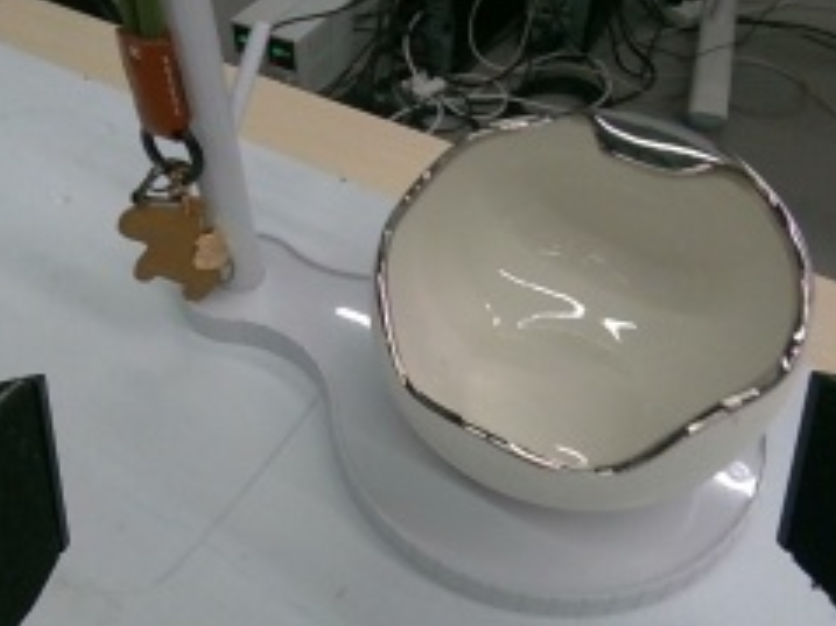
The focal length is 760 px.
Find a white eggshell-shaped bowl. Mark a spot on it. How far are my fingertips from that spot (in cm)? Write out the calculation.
Where the fingertips would meet: at (398, 431), depth: about 11.2 cm
White eggshell-shaped bowl: at (592, 278), depth: about 29.4 cm
Forward = object depth - fingertip depth = 29.4 - 11.2 = 18.2 cm
Right of the fingertips: about 9.0 cm
Down from the fingertips: about -4.6 cm
Distance = sqrt(forward^2 + right^2 + down^2) = sqrt(18.2^2 + 9.0^2 + (-4.6)^2) = 20.8 cm
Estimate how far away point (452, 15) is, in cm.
150.5
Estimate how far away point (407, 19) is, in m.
1.557
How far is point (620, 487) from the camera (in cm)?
22.0
